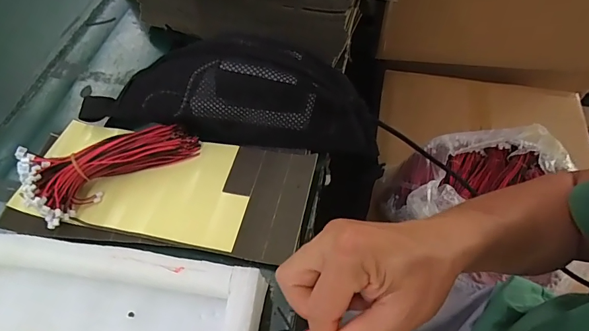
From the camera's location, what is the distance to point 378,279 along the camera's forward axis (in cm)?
21.9

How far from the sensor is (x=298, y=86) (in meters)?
0.399

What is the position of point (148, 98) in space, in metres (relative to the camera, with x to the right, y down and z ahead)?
(-0.159, -0.073, 0.424)

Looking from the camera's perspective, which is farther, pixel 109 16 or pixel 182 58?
pixel 109 16

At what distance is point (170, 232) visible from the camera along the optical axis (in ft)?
1.229

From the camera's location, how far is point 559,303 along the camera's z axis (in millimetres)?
399

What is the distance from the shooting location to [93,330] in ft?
1.040

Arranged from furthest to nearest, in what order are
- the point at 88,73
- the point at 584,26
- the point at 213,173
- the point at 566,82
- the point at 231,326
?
the point at 566,82 → the point at 584,26 → the point at 88,73 → the point at 213,173 → the point at 231,326

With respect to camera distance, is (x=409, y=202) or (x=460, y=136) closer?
(x=409, y=202)

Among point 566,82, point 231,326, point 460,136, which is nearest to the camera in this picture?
point 231,326

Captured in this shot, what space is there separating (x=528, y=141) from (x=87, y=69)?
71.3 cm

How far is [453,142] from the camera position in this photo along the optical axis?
28.41 inches

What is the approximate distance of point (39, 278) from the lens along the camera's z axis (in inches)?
13.42

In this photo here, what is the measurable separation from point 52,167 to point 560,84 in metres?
1.088

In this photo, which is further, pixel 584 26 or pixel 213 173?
pixel 584 26

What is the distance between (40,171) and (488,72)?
38.89 inches

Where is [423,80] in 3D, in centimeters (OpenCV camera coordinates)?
(33.2, -21.8, 100.4)

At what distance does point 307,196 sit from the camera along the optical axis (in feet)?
1.283

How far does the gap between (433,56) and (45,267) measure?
968mm

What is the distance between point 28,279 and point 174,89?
8.94 inches

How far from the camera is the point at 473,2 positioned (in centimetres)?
86.3

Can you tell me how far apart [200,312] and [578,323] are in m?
0.279

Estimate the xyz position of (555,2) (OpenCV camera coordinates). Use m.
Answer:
(0.555, -0.347, 0.830)
